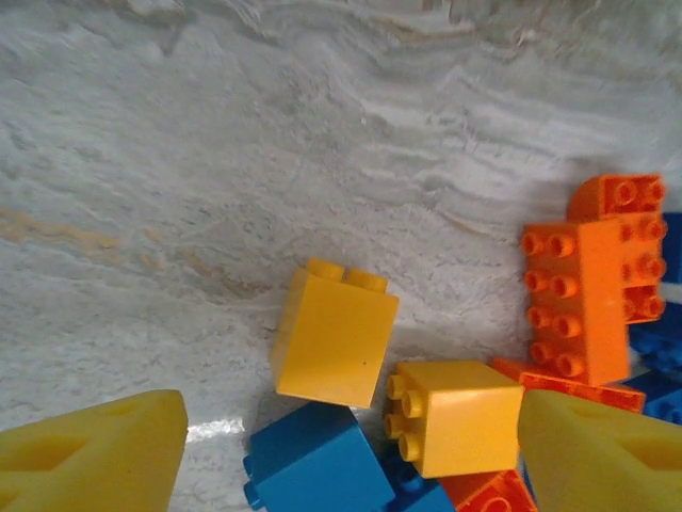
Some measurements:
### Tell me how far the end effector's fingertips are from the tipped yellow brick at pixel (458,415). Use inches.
The gap is 2.7 in.

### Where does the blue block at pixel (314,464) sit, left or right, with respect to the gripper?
left

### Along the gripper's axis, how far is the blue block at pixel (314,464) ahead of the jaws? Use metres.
The blue block at pixel (314,464) is 0.023 m ahead.

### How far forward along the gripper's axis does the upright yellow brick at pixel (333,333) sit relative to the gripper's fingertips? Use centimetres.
Around 4.0 cm forward.

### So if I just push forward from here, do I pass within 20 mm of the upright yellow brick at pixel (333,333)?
yes

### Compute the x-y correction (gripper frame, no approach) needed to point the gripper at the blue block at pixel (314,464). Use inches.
In the gripper's own frame, pointing the fingers straight at the blue block at pixel (314,464) calls for a shift of 0.5 in left and 1.8 in down.

